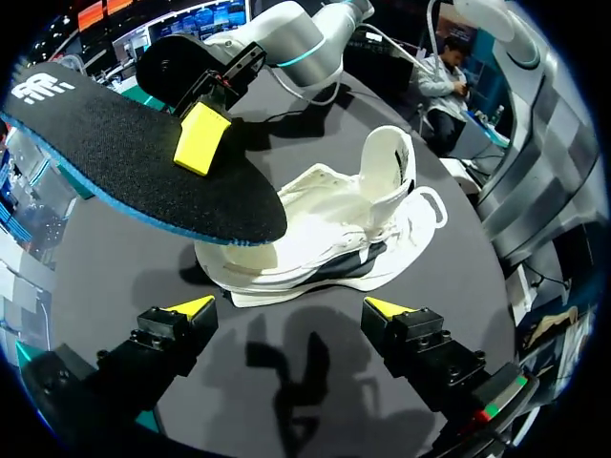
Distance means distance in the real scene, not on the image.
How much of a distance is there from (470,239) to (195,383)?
47.5cm

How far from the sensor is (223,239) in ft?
0.299

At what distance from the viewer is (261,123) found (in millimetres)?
409

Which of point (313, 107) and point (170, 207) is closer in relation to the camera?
point (170, 207)

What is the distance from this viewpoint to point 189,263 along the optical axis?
24.2cm

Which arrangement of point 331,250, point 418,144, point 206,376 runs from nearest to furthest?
1. point 331,250
2. point 206,376
3. point 418,144

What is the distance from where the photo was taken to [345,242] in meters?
0.146

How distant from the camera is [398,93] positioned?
6.688ft

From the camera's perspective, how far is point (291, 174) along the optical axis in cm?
32.5

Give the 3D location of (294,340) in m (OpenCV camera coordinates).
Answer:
(-0.004, 0.126, 0.200)

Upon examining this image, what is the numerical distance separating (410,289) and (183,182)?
270 millimetres

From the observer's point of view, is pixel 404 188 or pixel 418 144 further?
pixel 418 144

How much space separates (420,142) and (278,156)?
354 millimetres

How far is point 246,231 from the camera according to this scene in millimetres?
107

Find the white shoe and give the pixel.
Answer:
(334,218)

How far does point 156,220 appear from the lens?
67 millimetres

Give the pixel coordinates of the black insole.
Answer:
(114, 143)

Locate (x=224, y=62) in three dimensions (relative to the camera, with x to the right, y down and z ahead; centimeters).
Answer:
(-6.2, -14.1, 12.1)

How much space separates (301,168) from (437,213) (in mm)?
255
